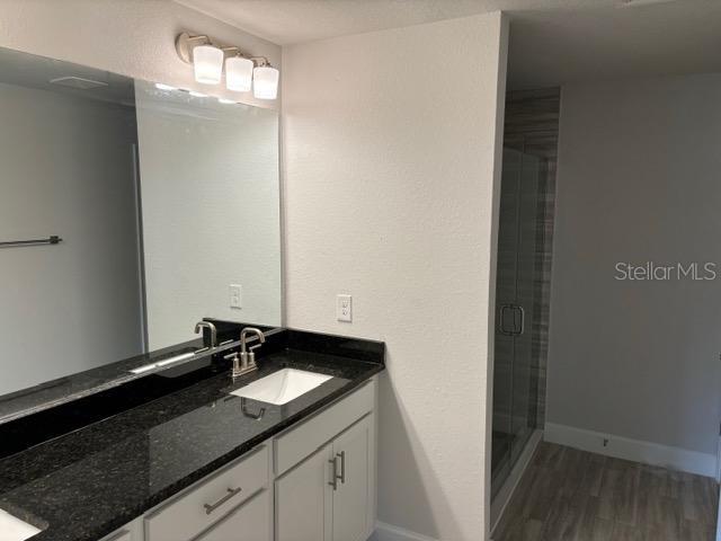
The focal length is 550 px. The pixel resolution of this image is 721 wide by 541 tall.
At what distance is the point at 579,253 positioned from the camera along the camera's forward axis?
3531 millimetres

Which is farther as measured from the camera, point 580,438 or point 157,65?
point 580,438

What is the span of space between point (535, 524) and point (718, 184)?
6.98ft

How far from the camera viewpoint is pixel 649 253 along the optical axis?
3.34 meters

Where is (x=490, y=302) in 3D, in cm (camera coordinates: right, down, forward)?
(53, 13, 226)

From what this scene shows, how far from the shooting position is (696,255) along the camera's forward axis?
3.22 metres

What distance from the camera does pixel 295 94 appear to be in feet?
8.43

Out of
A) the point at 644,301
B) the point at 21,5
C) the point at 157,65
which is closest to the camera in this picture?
the point at 21,5

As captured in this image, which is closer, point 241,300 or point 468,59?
point 468,59

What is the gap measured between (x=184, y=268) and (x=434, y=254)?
3.44ft

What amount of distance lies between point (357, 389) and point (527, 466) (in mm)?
1654

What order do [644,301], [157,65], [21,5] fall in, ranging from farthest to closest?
1. [644,301]
2. [157,65]
3. [21,5]

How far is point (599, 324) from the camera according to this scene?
3.53m

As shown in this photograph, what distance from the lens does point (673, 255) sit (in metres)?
3.28

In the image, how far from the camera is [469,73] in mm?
2174

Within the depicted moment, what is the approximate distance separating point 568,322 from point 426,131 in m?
1.95

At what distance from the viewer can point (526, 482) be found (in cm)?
320

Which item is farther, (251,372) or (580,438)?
(580,438)

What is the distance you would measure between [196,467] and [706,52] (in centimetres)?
286

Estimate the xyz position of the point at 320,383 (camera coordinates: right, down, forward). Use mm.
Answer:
(-169, 478, 2338)

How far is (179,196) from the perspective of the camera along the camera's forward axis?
228cm

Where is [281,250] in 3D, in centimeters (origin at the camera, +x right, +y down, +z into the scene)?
(-38, -10, 268)

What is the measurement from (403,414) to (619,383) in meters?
1.78
